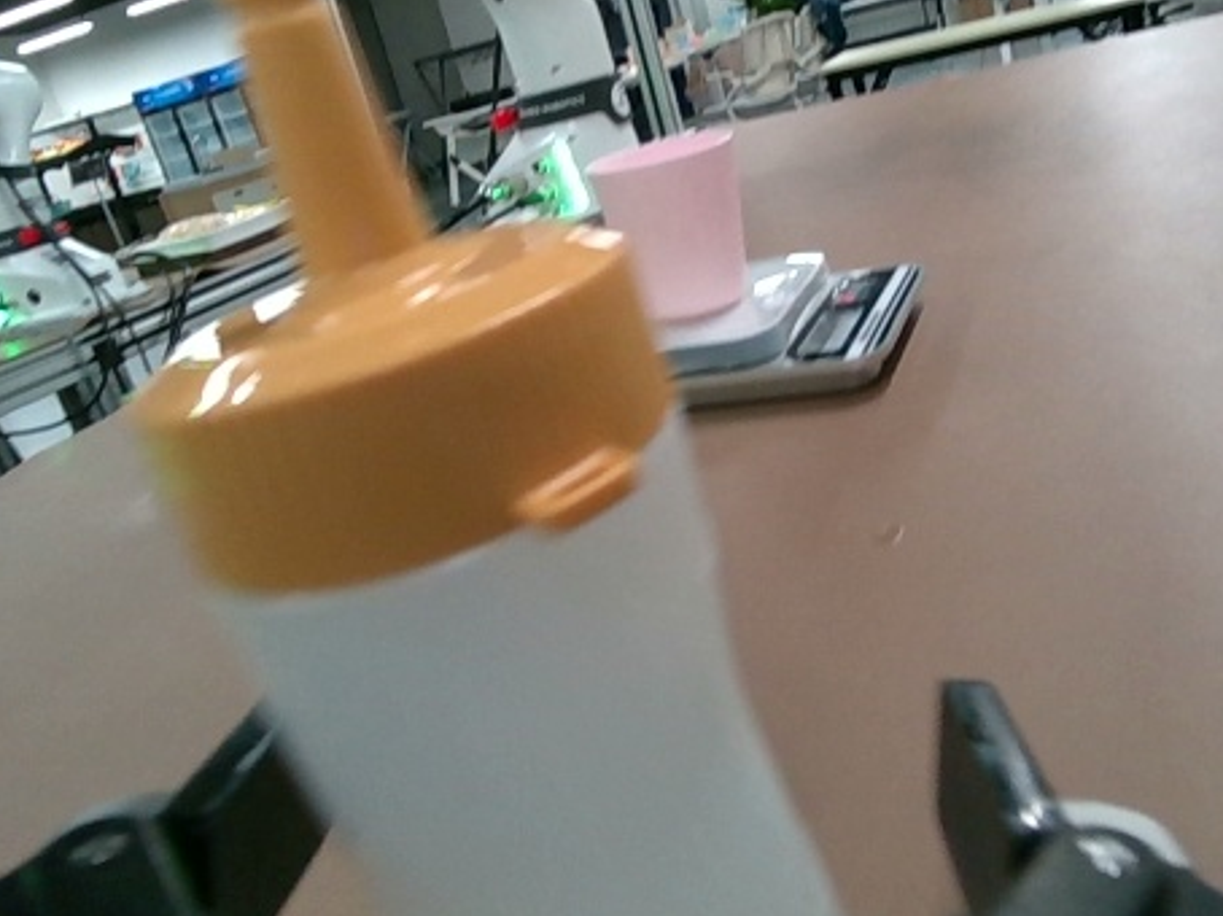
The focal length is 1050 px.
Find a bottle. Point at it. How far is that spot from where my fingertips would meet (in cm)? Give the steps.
Where the fingertips would meet: at (646, 701), depth ≈ 16.4 cm
Bottle: at (497, 672), depth ≈ 9.1 cm
Ahead = object depth - fingertip depth = 9.1 - 16.4 = -7.3 cm
Right of the fingertips ≈ -0.8 cm
Down from the fingertips ≈ -2.9 cm
Total distance = √(ahead² + right² + down²) = √((-7.3)² + (-0.8)² + (-2.9)²) = 7.9 cm
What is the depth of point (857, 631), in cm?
30.6
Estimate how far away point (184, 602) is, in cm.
44.6
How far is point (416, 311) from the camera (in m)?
0.085
